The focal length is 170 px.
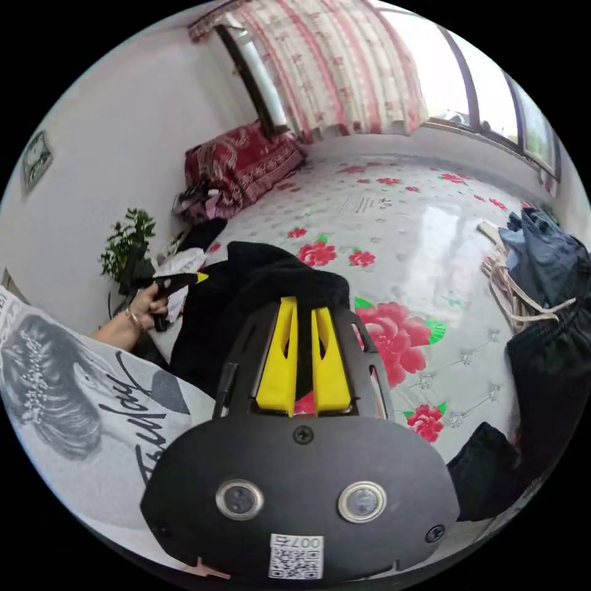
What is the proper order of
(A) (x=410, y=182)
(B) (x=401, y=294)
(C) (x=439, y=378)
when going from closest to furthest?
(C) (x=439, y=378)
(B) (x=401, y=294)
(A) (x=410, y=182)

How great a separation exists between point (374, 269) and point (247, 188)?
134.3cm

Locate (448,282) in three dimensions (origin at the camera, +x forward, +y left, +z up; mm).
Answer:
(437, -516, 65)

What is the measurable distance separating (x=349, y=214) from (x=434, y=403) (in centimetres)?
88.2

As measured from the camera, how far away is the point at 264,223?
1.036 meters

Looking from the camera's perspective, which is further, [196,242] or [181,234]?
[181,234]

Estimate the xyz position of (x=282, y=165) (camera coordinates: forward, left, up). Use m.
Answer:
(1.527, 0.115, 1.466)

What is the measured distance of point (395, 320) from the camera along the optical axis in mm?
451

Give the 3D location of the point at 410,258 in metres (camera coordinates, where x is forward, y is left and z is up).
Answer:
(0.548, -0.436, 0.162)

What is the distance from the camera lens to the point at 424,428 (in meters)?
0.266

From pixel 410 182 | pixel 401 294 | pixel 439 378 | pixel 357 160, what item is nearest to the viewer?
pixel 439 378

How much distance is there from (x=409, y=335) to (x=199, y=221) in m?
1.706

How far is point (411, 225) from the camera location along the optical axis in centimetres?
64.2

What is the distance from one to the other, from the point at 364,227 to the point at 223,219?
1.036 m

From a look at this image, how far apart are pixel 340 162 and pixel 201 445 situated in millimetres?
2192

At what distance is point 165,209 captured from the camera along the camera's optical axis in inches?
50.65

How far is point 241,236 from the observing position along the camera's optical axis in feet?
3.375

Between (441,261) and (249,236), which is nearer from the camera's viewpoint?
(441,261)

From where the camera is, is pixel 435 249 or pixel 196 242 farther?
pixel 196 242

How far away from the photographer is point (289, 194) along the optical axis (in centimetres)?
124.6

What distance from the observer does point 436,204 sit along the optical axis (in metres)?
0.682

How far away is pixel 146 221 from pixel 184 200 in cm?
66.3

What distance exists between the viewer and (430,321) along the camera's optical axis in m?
0.407
